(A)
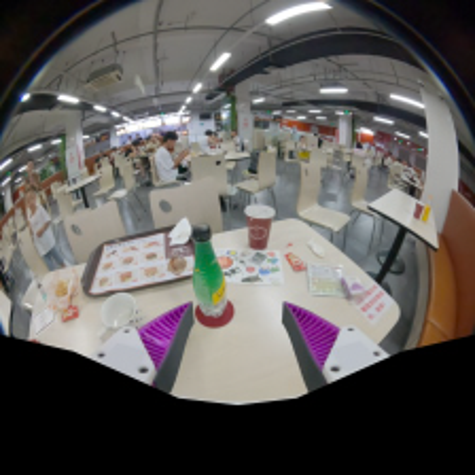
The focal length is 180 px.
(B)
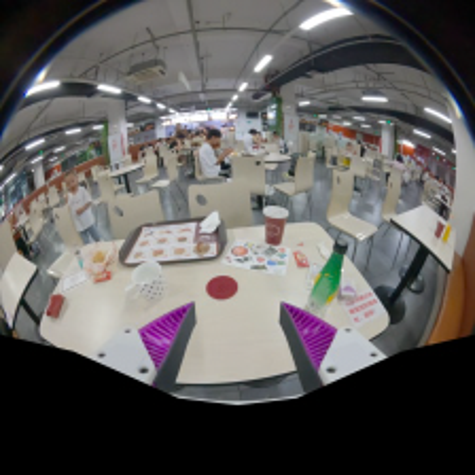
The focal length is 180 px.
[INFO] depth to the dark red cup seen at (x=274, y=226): 63 cm
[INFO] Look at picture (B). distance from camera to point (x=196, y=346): 36 cm
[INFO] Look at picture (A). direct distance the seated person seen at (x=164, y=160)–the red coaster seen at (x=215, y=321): 241 cm
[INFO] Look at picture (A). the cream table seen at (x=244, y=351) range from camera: 31 cm
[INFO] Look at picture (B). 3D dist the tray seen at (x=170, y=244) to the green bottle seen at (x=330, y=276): 57 cm
